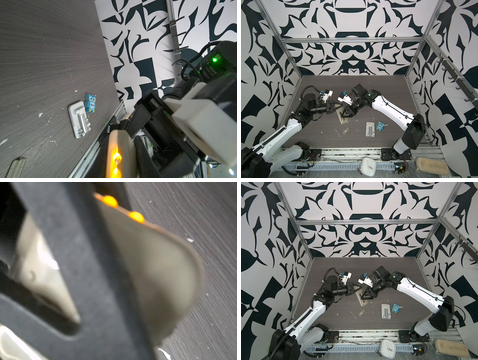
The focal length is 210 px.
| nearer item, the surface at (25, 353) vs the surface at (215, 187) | the surface at (25, 353) |
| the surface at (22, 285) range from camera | 2.2 in |
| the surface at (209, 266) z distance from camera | 12.2 in |
